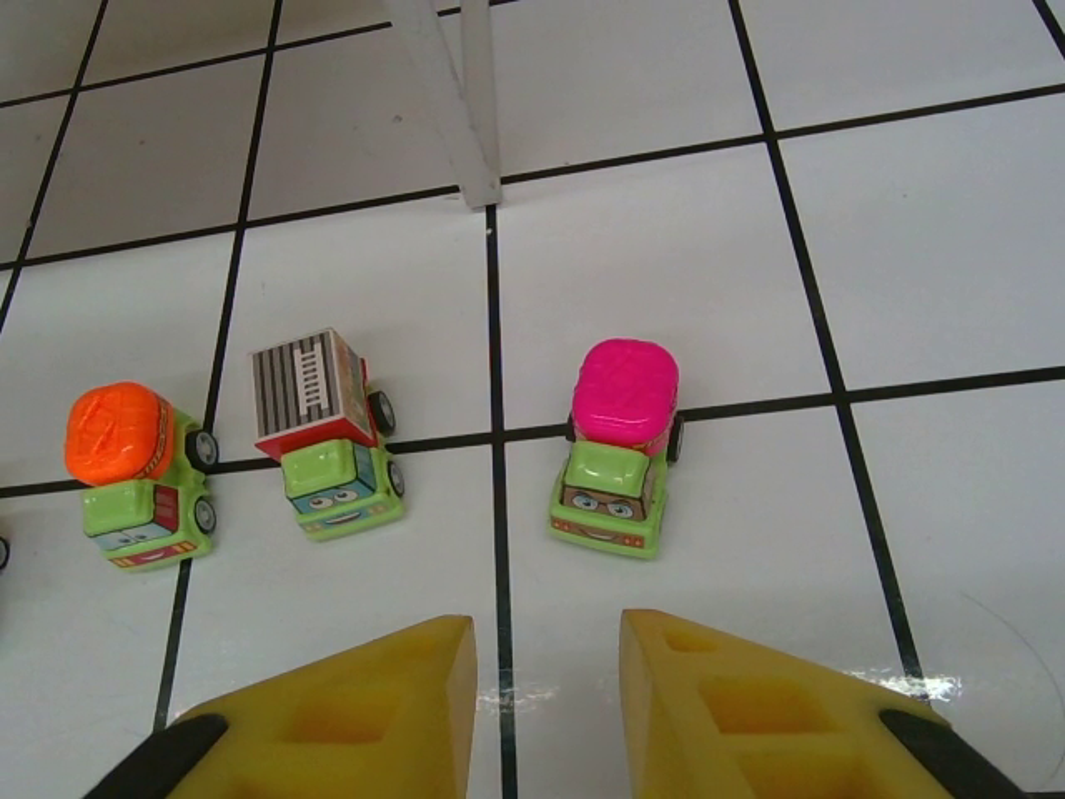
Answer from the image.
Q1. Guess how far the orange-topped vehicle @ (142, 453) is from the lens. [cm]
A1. Depth: 18.3 centimetres.

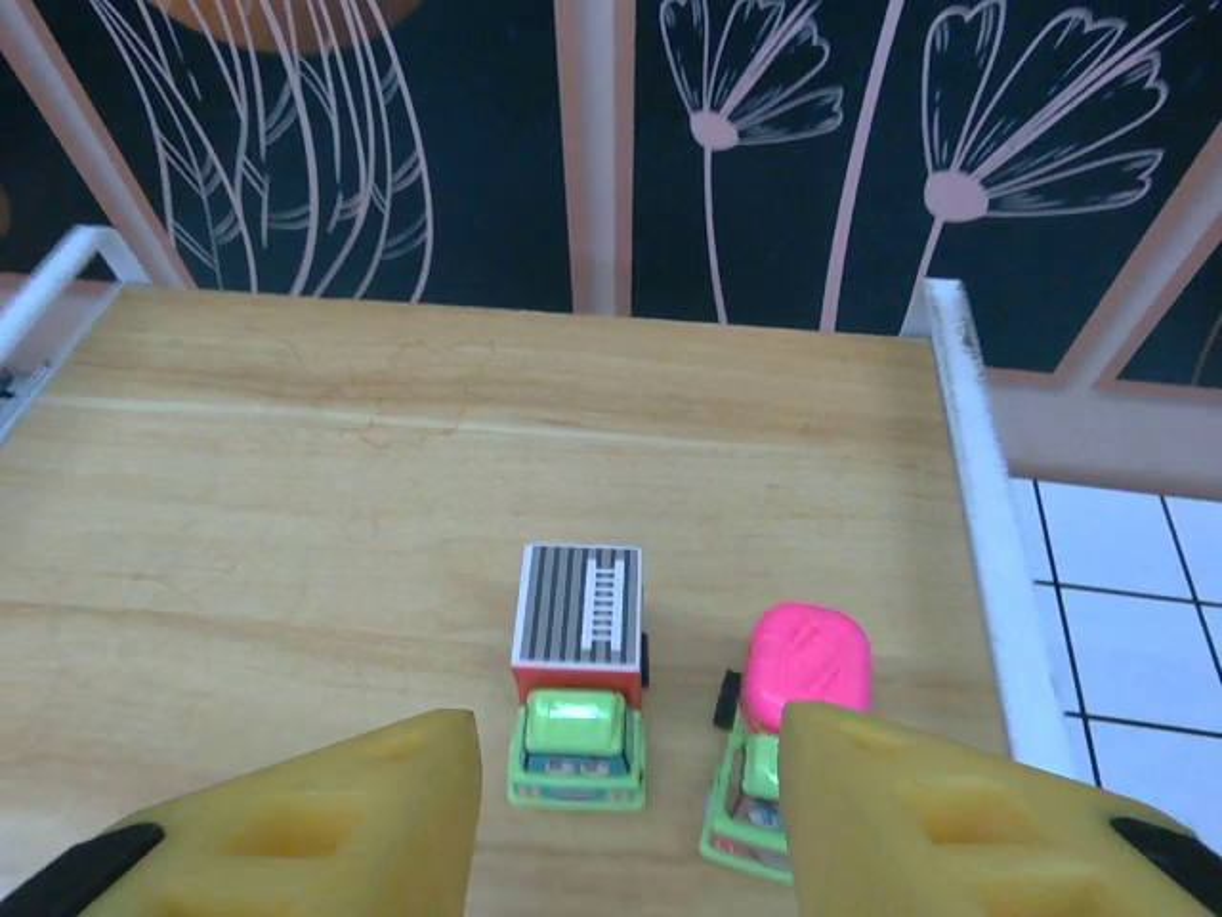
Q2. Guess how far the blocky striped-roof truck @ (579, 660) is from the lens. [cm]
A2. Depth: 15.0 centimetres.

